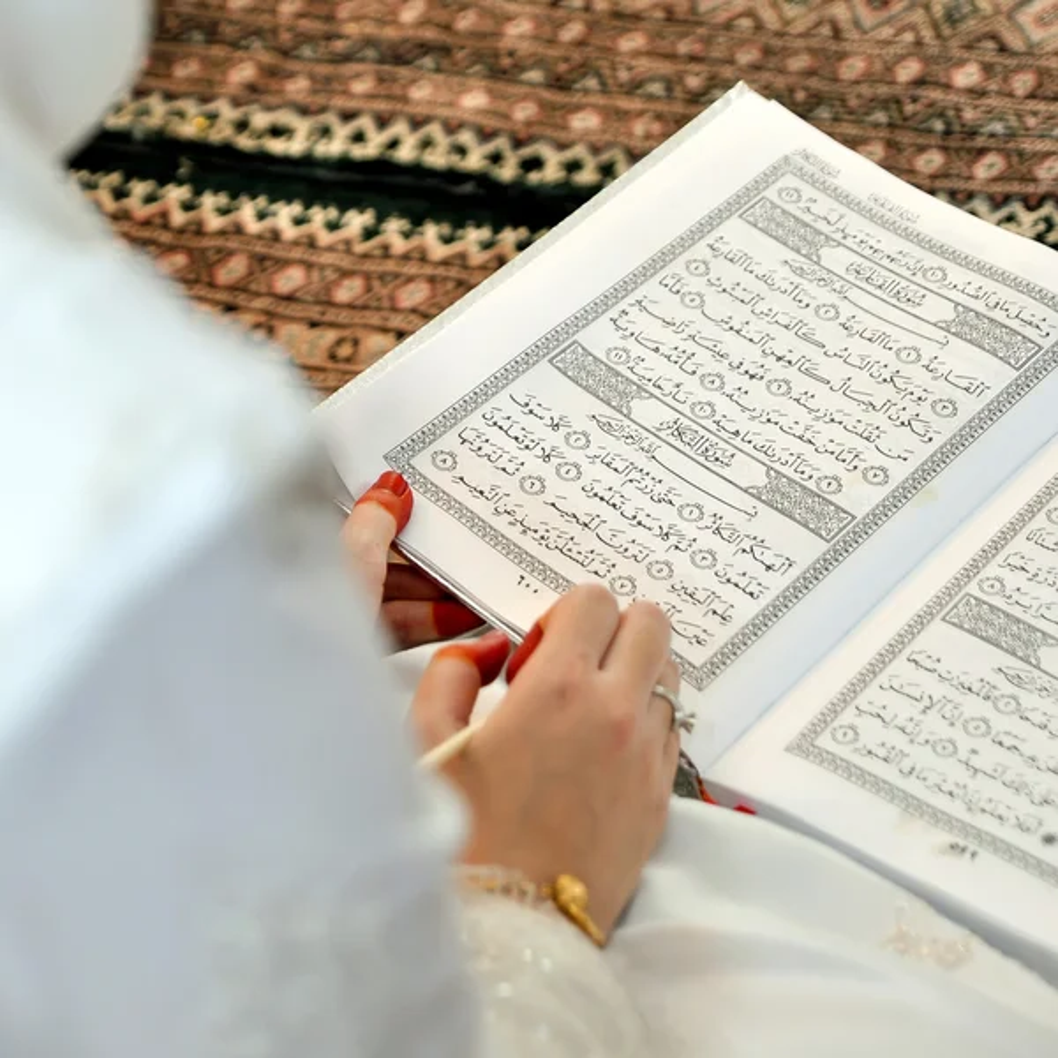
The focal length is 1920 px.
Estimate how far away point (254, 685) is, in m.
0.422
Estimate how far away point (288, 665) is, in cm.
42.5
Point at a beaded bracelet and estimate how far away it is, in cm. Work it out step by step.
Pixel: (538, 894)
Opposite edges: (462, 868), (605, 935)
Apparent size = √((605 − 462)² + (935 − 868)²) = 158 px
True size ≈ 5.3 cm
Distance from the camera = focal length × true size / apparent size = 1920 × 5.3 / 158 = 64.4 cm
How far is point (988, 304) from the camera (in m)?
0.848
